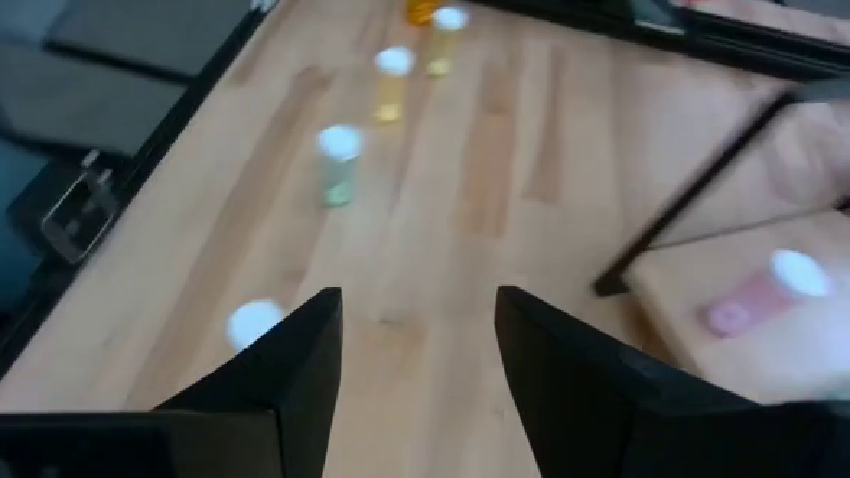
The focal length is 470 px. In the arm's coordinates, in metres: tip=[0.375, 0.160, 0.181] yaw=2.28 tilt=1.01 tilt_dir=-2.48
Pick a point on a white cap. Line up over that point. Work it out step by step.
White cap: at (341, 140)
Where the gripper would land: (378, 466)
Error right in the picture ≈ -0.031 m
Error up in the picture ≈ 0.183 m
Picture right, in the arm's axes = (cos(yaw), sin(yaw)) = (cos(2.28), sin(2.28)) = (-0.651, 0.759)
Picture up, in the arm's axes = (-sin(yaw), cos(yaw)) = (-0.759, -0.651)
Move = error right × picture right + error up × picture up = -0.031 × (-0.651, 0.759) + 0.183 × (-0.759, -0.651) = (-0.119, -0.143) m
Goal = tip + move = (0.375, 0.160) + (-0.119, -0.143) = (0.256, 0.017) m
Length of the move = √((-0.119)² + (-0.143)²) = 0.186 m
Lined up before moving (within 0.02 m)? 0.186 ≥ 0.02, so no
